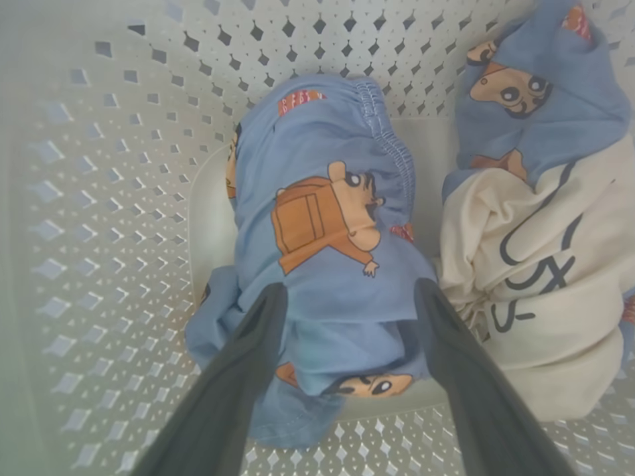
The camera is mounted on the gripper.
Q1. Please report the distance between the lens and the blue garment at pixel <327, 218>.
1) 0.272 m
2) 0.134 m
3) 0.550 m
A1. 2

Q2. Please report the distance between the lens and the perforated basket wall at pixel <99, 198>.
1) 0.247 m
2) 0.037 m
3) 0.131 m
4) 0.070 m
A2. 3

Q3. Please report the distance between the lens and the cream-panelled garment at pixel <548, 264>.
1) 0.261 m
2) 0.129 m
A3. 2

Q4. Please report the distance between the lens and the spot at pixel <161, 150>.
1) 0.292 m
2) 0.543 m
3) 0.158 m
4) 1.008 m
A4. 3

